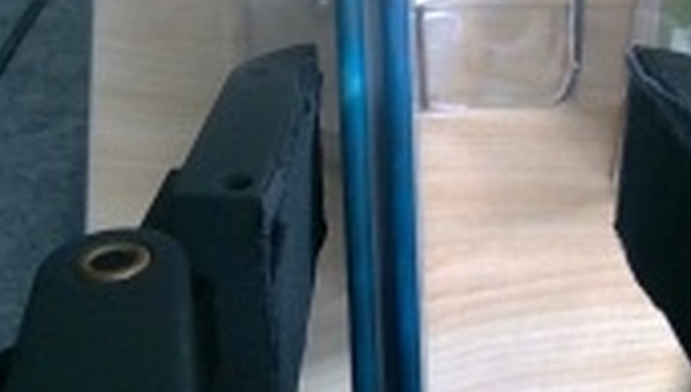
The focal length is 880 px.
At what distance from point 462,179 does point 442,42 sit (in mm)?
63

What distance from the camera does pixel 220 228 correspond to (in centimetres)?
7.7

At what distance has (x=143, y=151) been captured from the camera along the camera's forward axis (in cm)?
35.3

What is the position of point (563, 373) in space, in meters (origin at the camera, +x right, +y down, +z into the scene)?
(0.106, 0.085, 0.430)

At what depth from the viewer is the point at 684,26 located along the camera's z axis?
0.350 m

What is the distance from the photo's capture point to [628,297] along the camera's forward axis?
43.9cm

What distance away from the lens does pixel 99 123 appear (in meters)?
0.346

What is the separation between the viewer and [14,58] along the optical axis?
36.68 inches

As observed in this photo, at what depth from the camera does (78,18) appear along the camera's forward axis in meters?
0.947

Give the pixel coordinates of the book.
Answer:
(373,123)

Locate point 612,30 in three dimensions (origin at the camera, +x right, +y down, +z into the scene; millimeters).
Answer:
(131, -82, 420)

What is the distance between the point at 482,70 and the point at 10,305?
717 mm

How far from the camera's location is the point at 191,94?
356 mm
